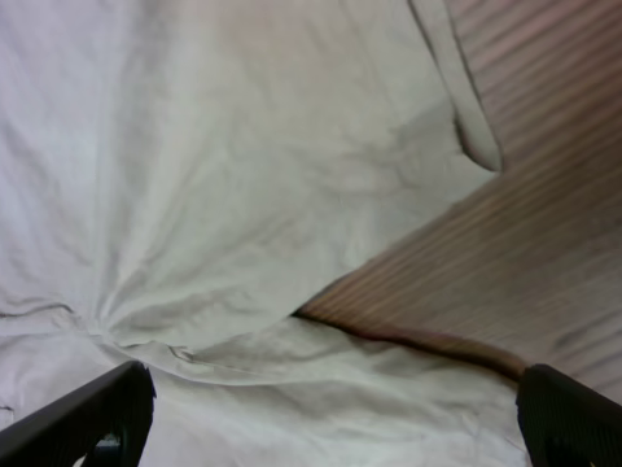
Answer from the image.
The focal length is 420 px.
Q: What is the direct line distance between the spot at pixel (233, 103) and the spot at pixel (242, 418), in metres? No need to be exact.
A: 0.22 metres
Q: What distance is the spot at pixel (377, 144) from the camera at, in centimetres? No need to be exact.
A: The spot at pixel (377, 144) sits about 22 centimetres away.
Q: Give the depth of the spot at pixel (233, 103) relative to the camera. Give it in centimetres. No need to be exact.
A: Somewhere near 24 centimetres.
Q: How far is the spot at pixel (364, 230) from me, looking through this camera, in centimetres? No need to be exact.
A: Depth: 23 centimetres.
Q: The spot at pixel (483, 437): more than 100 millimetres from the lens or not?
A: yes
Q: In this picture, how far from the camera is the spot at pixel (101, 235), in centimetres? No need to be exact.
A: Roughly 32 centimetres.
